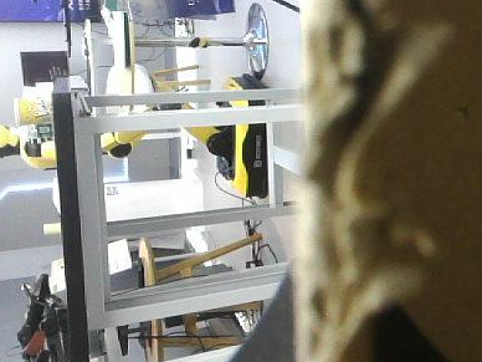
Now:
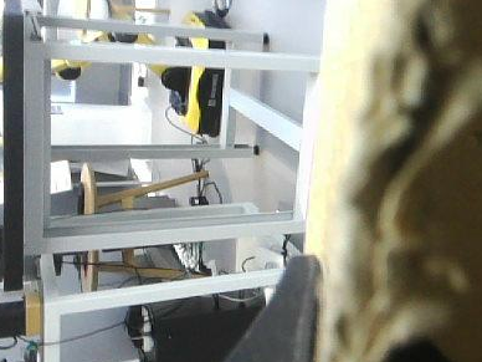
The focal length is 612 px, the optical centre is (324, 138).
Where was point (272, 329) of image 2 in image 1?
on the gripper
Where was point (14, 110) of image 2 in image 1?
[69, 189]
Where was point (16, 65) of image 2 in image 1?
[68, 144]
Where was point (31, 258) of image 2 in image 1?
[96, 332]
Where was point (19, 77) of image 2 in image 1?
[71, 156]
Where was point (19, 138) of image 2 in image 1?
[76, 217]
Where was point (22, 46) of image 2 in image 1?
[72, 124]
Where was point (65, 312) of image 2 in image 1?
out of view
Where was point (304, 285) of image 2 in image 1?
moved
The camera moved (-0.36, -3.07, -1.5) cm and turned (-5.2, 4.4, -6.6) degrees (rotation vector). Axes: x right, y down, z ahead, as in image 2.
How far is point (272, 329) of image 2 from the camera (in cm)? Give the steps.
In image 1: it moves with the camera, so can't triangulate
Depth ≈ 8.9 cm
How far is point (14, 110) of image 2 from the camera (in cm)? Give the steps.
In image 1: (69, 189)
Lens distortion: small
Without the rotation = (69, 189) rotated by (5.2, -4.4, 6.6) degrees = (11, 101)
Parallax in y = 101 - 110 = -9 px, too small to triangulate
Depth ≈ 157.6 cm
